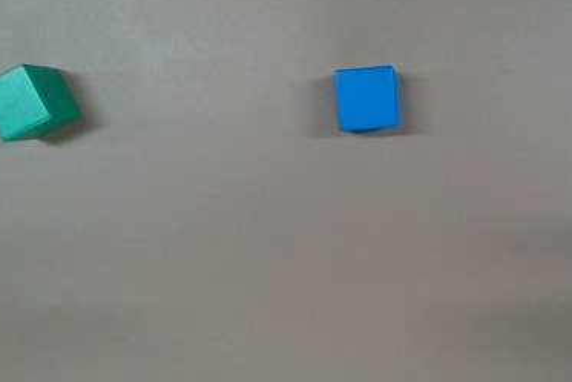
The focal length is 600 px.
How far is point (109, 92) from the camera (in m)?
0.531
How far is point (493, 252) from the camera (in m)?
0.551
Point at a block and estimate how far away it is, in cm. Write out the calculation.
Pixel: (28, 103)
Edge pixels: (12, 71), (43, 134)
Size in pixels = √((43 - 12)² + (134 - 71)²) = 70 px
True size ≈ 5.5 cm
Distance = focal length · true size / size in pixels = 600 · 5.5 / 70 = 47.1 cm
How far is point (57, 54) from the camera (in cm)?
52.5
